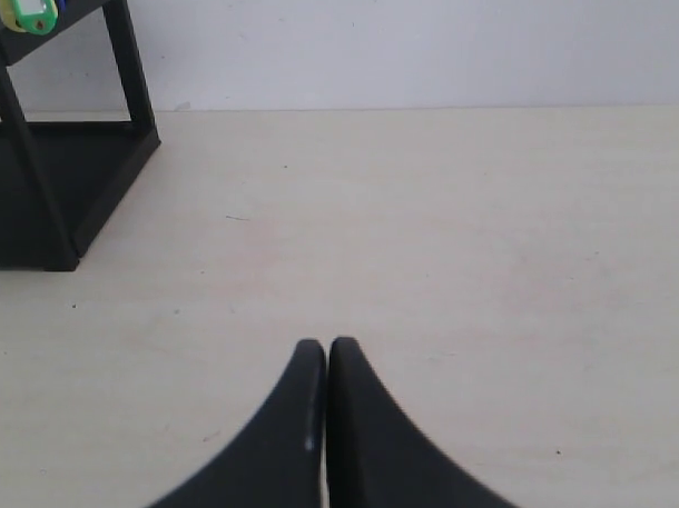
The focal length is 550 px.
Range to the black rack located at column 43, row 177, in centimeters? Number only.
39.3
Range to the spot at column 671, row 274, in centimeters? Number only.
41.1
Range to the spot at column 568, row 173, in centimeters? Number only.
53.1
